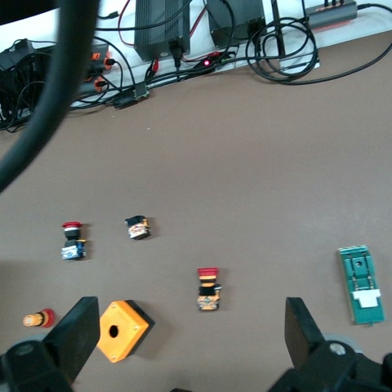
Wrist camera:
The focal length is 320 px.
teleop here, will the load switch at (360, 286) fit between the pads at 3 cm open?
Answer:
no
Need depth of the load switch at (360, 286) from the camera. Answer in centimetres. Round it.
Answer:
50 cm
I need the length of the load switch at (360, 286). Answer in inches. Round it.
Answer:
5 in
